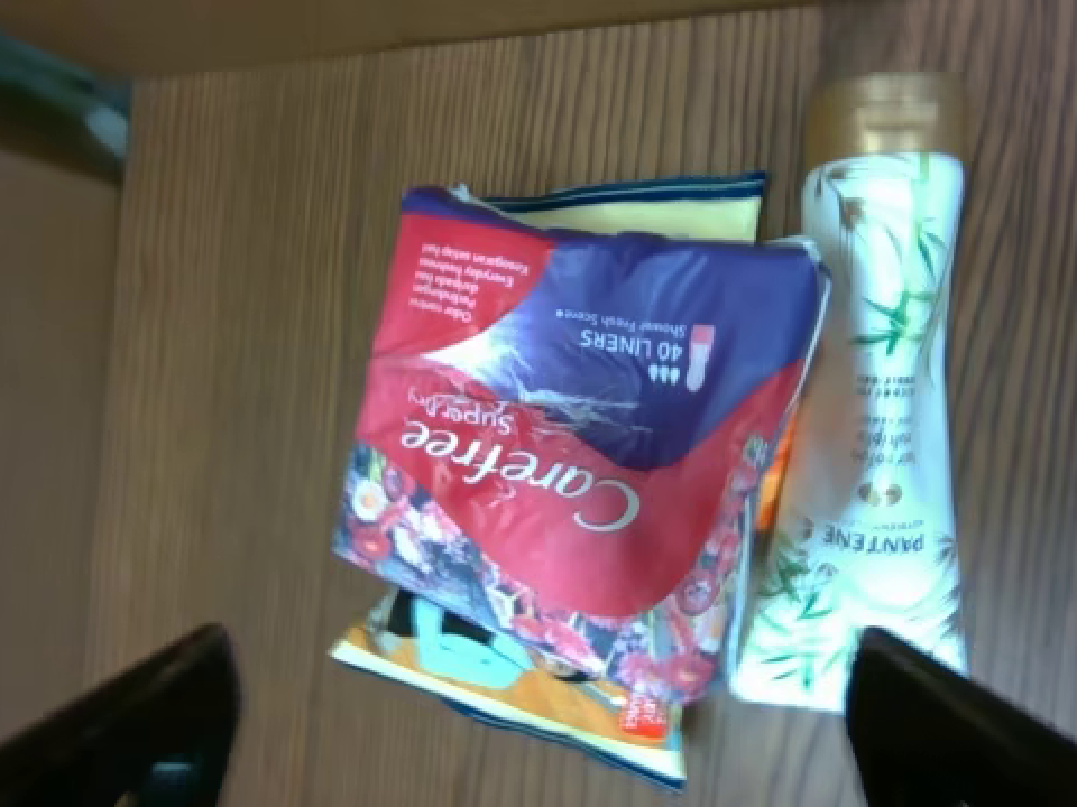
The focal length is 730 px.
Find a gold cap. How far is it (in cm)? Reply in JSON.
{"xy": [882, 113], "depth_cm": 22.0}
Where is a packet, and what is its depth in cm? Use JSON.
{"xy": [586, 357], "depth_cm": 20.2}
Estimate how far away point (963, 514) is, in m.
0.250
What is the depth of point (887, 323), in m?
0.217
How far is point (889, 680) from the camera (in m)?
0.083
